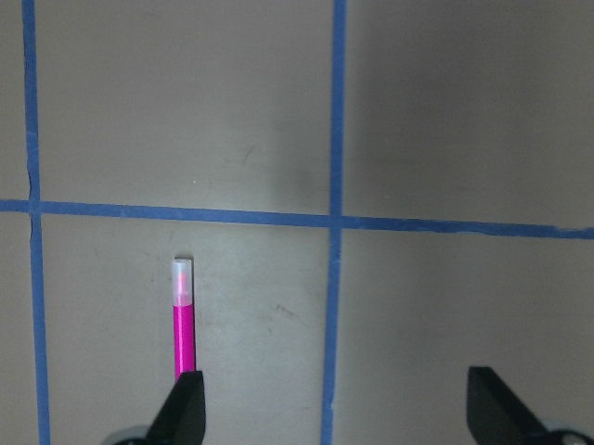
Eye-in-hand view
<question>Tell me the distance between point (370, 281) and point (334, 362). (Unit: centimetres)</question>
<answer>7.5</answer>
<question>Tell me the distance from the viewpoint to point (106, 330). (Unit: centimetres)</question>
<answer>36.0</answer>
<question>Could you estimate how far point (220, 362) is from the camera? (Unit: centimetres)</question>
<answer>36.2</answer>
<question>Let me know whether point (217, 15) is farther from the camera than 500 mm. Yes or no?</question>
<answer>no</answer>
